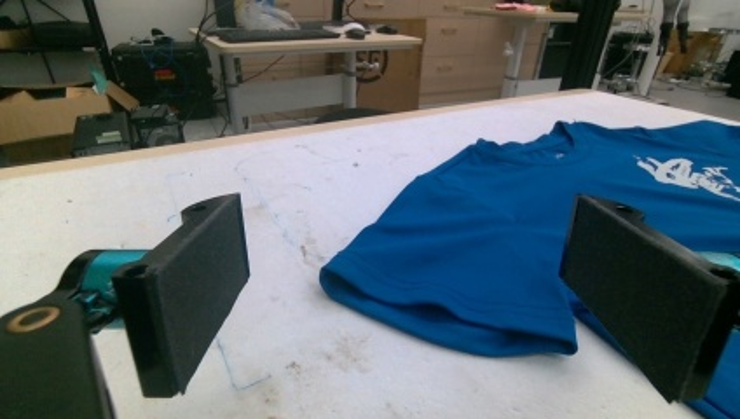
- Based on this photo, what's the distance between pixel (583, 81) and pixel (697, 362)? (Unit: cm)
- I get 158.3 cm.
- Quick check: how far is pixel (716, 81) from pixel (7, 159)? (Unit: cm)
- 527.6 cm
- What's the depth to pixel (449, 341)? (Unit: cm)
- Estimated at 16.5 cm.
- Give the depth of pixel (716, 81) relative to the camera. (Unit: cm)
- That's 364.5 cm.
